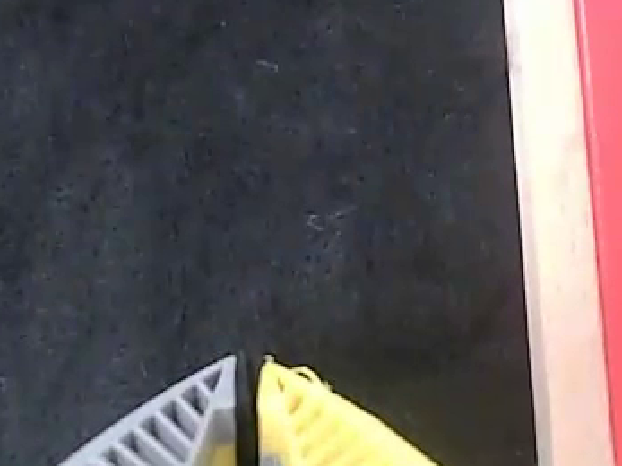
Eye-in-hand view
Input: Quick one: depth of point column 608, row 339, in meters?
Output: The depth is 0.130m.
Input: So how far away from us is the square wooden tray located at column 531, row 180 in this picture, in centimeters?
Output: Somewhere near 13.5cm.
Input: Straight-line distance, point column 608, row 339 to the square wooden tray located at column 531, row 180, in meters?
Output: Around 0.028m, point to point.
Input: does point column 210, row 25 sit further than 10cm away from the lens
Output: yes
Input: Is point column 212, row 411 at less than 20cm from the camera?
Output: yes
